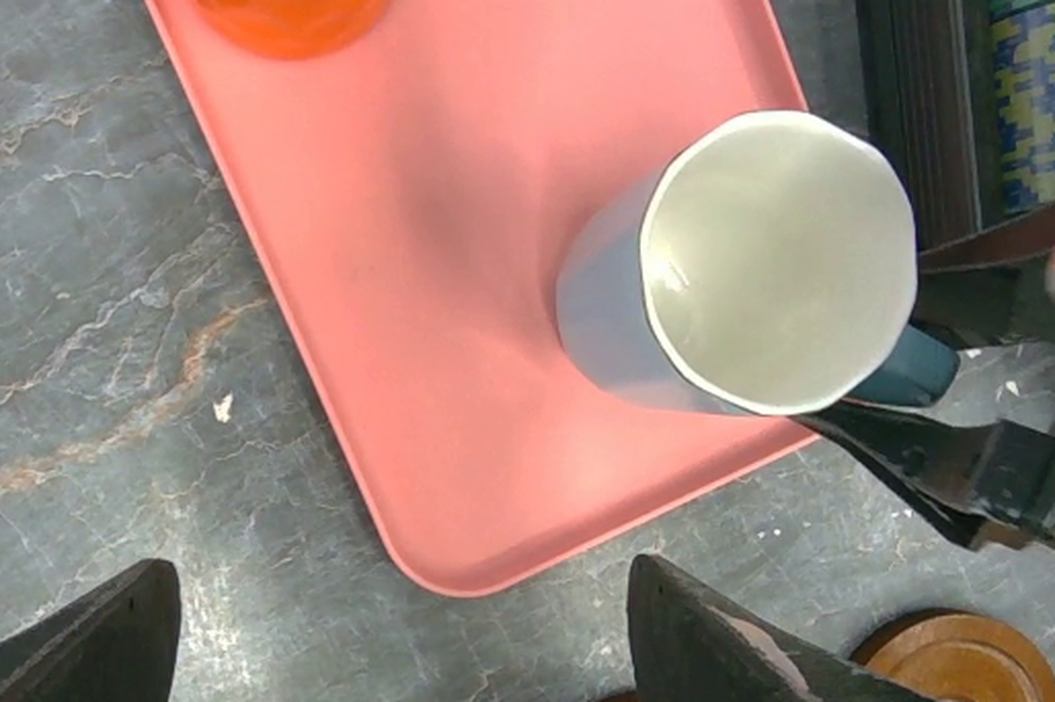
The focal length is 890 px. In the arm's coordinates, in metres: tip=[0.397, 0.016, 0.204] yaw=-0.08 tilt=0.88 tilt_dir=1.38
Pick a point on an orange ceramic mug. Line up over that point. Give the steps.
Orange ceramic mug: pixel (290, 25)
Spot straight below the gripper: (342, 507)
Gap right in the picture ~ -0.018 m
Gap up in the picture ~ 0.163 m
Picture right, in the arm's axes = (cos(yaw), sin(yaw)) = (cos(-0.08), sin(-0.08)) = (0.997, -0.080)
Picture up, in the arm's axes = (-sin(yaw), cos(yaw)) = (0.080, 0.997)
Move = gap right * picture right + gap up * picture up = -0.018 * (0.997, -0.080) + 0.163 * (0.080, 0.997) = (-0.005, 0.164) m
Target = tip + move = (0.397, 0.016) + (-0.005, 0.164) = (0.392, 0.180) m
Length of the move = sqrt((-0.005)**2 + 0.164**2) = 0.164 m
Lined up already (within 0.02 m)? 0.164 >= 0.02, so no
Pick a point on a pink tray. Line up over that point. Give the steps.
Pink tray: pixel (423, 152)
Spot straight below the gripper: (342, 507)
Gap right in the picture ~ 0.031 m
Gap up in the picture ~ 0.134 m
Picture right, in the arm's axes = (cos(yaw), sin(yaw)) = (cos(-0.08), sin(-0.08)) = (0.997, -0.080)
Picture up, in the arm's axes = (-sin(yaw), cos(yaw)) = (0.080, 0.997)
Move = gap right * picture right + gap up * picture up = 0.031 * (0.997, -0.080) + 0.134 * (0.080, 0.997) = (0.042, 0.131) m
Target = tip + move = (0.397, 0.016) + (0.042, 0.131) = (0.439, 0.147) m
Length of the move = sqrt(0.042**2 + 0.131**2) = 0.138 m
Lined up already (within 0.02 m)? 0.138 >= 0.02, so no
